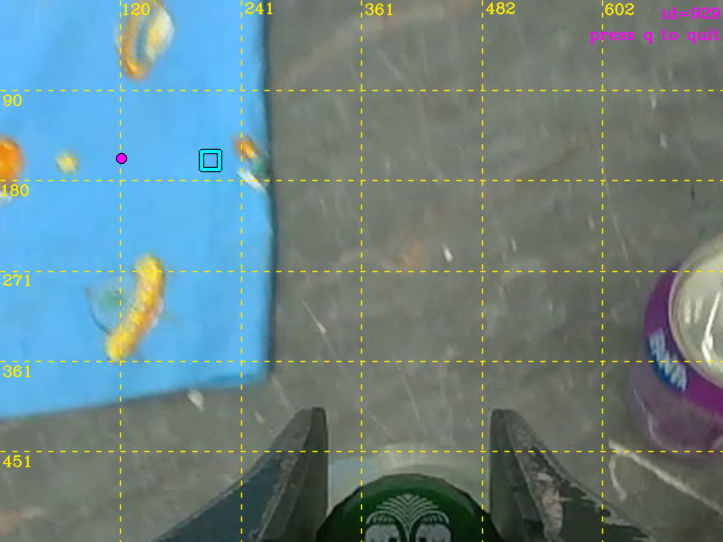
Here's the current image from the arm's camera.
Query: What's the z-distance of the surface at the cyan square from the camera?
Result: 44cm.
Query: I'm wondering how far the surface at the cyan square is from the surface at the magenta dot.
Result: 5cm.
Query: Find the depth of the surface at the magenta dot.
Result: 46cm.
